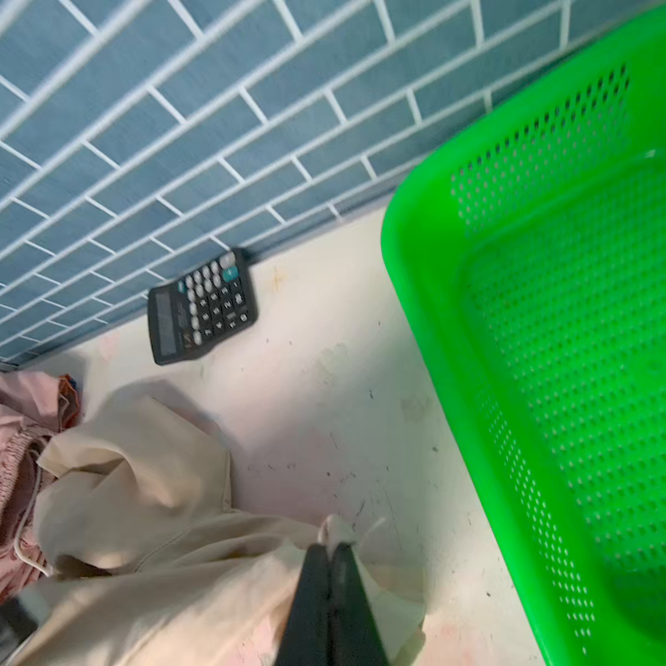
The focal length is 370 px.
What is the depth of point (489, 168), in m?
0.303
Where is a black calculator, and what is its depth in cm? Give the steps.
Pixel: (202, 306)
Edges: (150, 335), (251, 284)
Span in pixels = sqrt((251 - 150)^2 + (335 - 284)^2) = 113 px
Physical span: about 15.1 cm
Depth = focal length * physical span / span in pixels = 370 * 15.1 / 113 = 49.4 cm
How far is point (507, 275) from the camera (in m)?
0.339
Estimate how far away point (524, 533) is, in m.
0.211
